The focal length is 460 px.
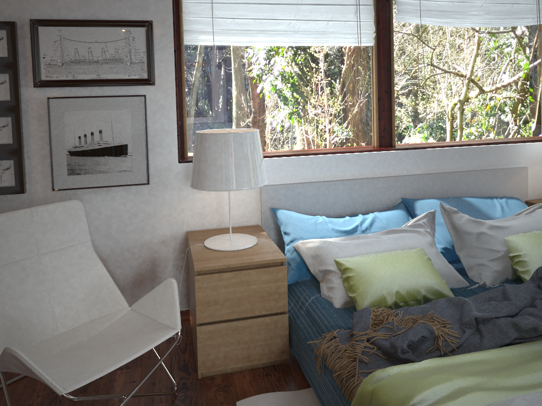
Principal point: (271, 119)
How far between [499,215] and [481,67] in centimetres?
105

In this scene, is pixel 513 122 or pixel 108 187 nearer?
pixel 108 187

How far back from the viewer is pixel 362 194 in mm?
2883

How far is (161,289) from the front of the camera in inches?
80.3

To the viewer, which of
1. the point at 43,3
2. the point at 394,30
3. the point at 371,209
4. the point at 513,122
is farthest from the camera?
the point at 513,122

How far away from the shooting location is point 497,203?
2.93 metres

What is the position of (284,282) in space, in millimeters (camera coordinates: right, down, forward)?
(63, 762, 2153)

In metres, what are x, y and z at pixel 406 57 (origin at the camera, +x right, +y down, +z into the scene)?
(0.92, -0.42, 3.12)

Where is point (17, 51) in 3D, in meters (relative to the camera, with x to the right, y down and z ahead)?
(-1.32, -0.35, 2.40)

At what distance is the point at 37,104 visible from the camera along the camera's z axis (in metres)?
2.46

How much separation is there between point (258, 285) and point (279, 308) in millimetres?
154

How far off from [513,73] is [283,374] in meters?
2.56

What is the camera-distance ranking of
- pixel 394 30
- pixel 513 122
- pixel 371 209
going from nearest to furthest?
pixel 371 209 → pixel 394 30 → pixel 513 122

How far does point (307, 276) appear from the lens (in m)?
2.43

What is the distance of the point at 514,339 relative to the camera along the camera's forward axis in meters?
1.66

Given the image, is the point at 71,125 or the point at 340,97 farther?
the point at 340,97

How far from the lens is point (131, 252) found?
8.54 feet

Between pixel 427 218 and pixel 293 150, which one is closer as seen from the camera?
pixel 427 218

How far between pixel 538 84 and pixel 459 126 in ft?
2.35

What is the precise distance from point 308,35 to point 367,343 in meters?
1.80

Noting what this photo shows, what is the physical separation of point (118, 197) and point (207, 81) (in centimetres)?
85

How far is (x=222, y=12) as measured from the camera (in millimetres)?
2790

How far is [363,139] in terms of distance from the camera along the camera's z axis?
10.1 ft
